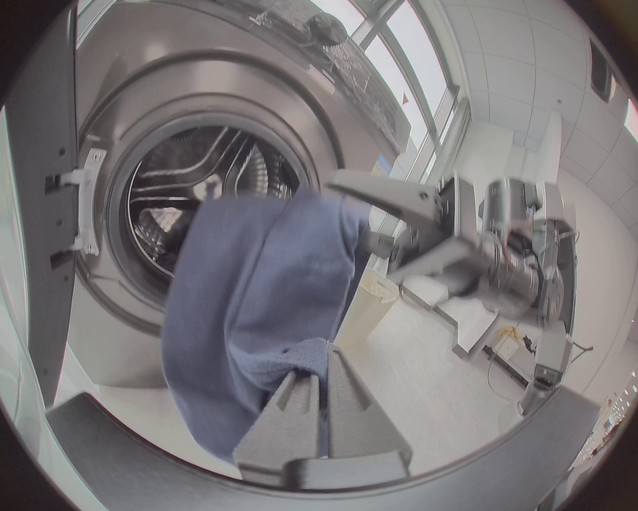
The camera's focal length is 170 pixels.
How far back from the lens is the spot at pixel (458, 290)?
0.115 meters
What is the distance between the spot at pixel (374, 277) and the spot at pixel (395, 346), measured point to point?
0.500 meters
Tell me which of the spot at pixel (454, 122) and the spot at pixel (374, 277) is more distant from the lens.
the spot at pixel (454, 122)
